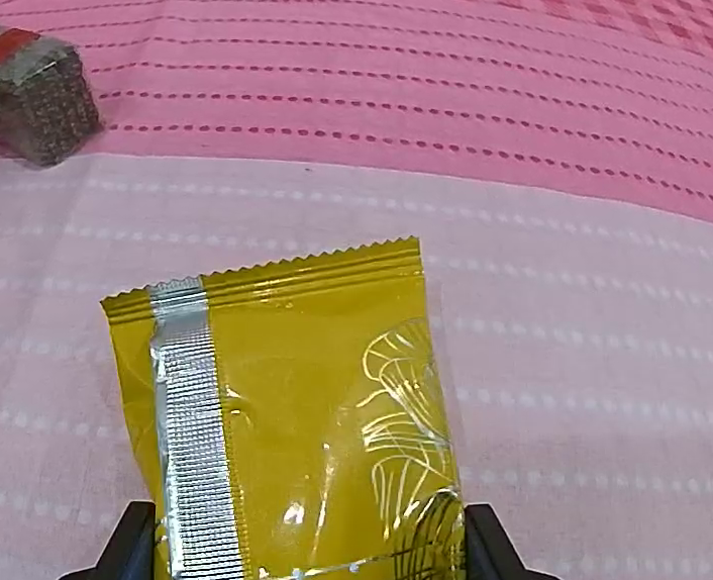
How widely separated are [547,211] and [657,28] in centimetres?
18.6

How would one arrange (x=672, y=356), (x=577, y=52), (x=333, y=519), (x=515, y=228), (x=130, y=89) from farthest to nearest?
(x=577, y=52)
(x=130, y=89)
(x=515, y=228)
(x=672, y=356)
(x=333, y=519)

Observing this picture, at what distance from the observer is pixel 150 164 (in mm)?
186

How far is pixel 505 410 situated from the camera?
0.463ft

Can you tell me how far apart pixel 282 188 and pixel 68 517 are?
0.109 meters

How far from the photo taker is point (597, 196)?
0.628ft

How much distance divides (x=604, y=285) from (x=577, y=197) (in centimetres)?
3.6

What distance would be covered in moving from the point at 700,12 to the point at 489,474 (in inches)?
13.28

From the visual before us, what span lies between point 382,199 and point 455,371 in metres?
0.059

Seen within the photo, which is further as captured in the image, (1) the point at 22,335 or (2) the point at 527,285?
(2) the point at 527,285

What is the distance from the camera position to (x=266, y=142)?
195 millimetres

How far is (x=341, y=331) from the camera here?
0.403 ft

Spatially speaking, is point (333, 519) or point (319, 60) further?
point (319, 60)

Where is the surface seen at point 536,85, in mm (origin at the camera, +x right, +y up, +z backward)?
(71, 81, -230)

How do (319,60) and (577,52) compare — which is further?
(577,52)

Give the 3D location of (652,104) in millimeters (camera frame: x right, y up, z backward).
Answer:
(125, 80, -234)

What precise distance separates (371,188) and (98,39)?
0.488 feet

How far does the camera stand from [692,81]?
25.3 cm

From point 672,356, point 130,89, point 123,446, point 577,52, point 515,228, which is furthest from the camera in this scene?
point 577,52

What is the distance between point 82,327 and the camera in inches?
5.78

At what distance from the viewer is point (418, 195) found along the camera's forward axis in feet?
0.602

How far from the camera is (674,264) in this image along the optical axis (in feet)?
0.580

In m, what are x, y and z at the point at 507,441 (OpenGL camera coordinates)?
(0.035, -0.034, -0.136)
